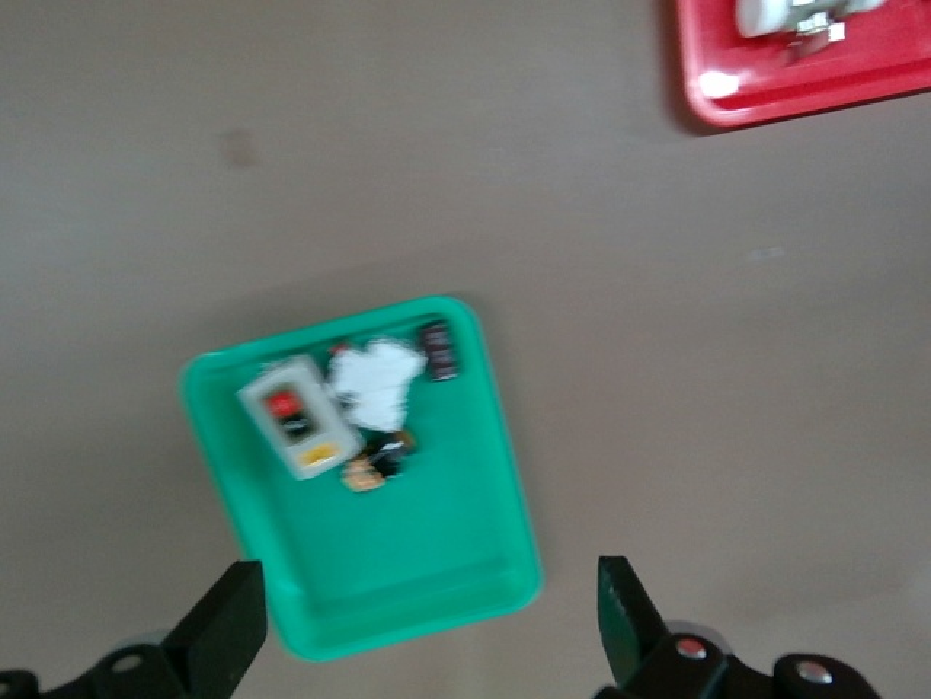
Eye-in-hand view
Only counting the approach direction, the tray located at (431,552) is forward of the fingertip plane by 15.6 inches.
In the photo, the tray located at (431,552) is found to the left of the gripper.
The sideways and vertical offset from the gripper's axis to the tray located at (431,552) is 1.2 inches left and 6.9 inches down.
